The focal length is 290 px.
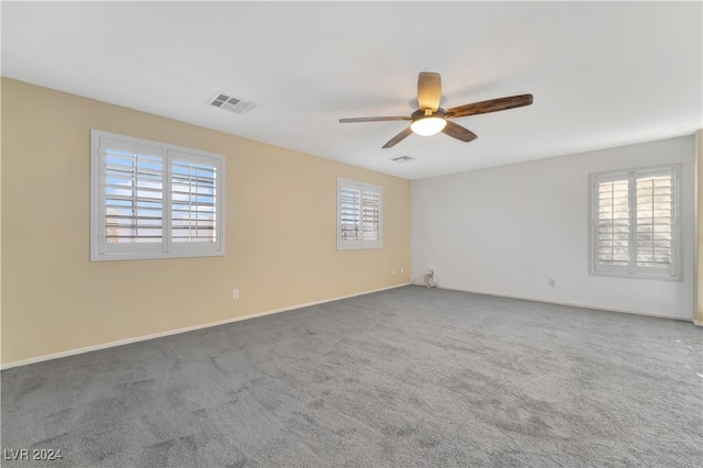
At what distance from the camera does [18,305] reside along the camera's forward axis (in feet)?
8.48

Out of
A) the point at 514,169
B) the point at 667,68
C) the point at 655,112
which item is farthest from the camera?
the point at 514,169

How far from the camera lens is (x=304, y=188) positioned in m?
4.84

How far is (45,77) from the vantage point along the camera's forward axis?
255cm

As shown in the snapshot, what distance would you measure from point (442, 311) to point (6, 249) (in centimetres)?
497

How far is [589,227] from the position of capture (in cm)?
474

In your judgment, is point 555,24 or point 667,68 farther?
point 667,68

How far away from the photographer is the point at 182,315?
3.51 m

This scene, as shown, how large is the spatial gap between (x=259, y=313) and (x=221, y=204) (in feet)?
5.38

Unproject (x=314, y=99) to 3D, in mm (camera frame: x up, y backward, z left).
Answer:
(1349, -2906, 369)

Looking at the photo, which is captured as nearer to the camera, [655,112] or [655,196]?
[655,112]

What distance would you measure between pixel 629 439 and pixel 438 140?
353cm

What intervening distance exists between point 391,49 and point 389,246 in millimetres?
4685

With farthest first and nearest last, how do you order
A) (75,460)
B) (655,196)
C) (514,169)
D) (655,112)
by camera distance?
(514,169)
(655,196)
(655,112)
(75,460)

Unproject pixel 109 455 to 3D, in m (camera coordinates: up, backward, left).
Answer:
(-1.18, -1.55, 1.29)

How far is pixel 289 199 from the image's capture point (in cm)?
462

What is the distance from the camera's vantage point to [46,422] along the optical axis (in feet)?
5.96

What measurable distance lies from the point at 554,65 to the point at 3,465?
14.2ft

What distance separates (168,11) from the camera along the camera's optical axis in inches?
70.3

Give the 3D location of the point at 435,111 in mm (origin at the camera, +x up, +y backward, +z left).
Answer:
(1081, -2561, -742)

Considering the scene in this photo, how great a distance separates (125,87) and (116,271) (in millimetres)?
1848

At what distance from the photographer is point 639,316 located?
13.8 feet

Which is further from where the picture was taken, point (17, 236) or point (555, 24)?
point (17, 236)
